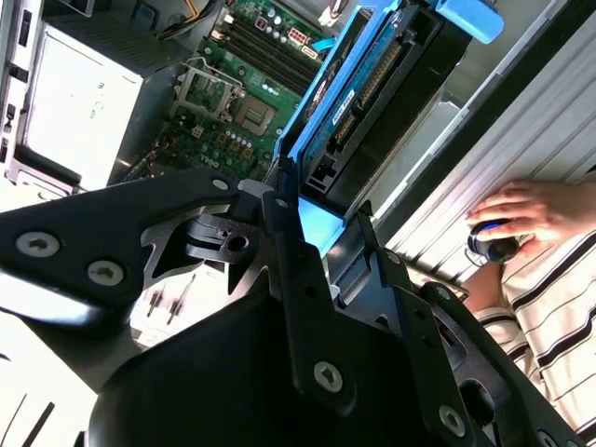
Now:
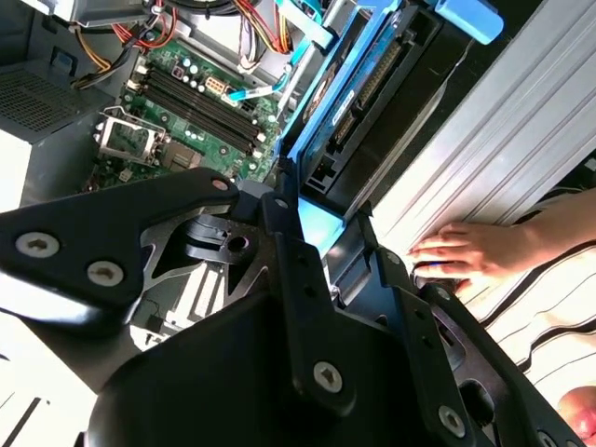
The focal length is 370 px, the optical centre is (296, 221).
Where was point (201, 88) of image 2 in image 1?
[283, 40]
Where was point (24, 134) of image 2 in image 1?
[137, 69]
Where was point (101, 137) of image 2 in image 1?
[181, 89]
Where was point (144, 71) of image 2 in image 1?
[231, 20]
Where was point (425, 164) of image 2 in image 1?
hidden
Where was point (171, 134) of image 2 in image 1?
[247, 88]
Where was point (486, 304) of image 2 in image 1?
[536, 270]
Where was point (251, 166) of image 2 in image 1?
hidden
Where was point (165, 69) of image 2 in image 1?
[248, 20]
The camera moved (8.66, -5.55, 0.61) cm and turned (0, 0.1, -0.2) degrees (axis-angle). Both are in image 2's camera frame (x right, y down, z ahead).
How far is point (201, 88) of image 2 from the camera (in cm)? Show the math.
Match in image 1: (283, 40)
Lens distortion: small
Without the rotation = (283, 40) rotated by (0, -0.1, 0.2) degrees = (283, 40)
Shift in x = 283 - 201 = 82 px
Pixels from centre = 283 - 296 = -13 px
Depth = (focal length * move right - pixels from centre * move ahead) / shift = (370 * 8.66 - (-13) * 0.61) / 82 = (3204.2 - (-7.93)) / 82 = 3212.13 / 82 = 39.2 cm
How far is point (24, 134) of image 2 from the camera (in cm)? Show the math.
Match in image 1: (137, 69)
Lens distortion: small
Without the rotation = (137, 69) rotated by (0, -0.1, 0.2) degrees = (137, 68)
Shift in x = 137 - 24 = 113 px
Pixels from centre = 137 - 296 = -159 px
Depth = (focal length * move right - pixels from centre * move ahead) / shift = (370 * 8.66 - (-159) * 0.61) / 113 = (3204.2 - (-96.99)) / 113 = 3301.19 / 113 = 29.2 cm
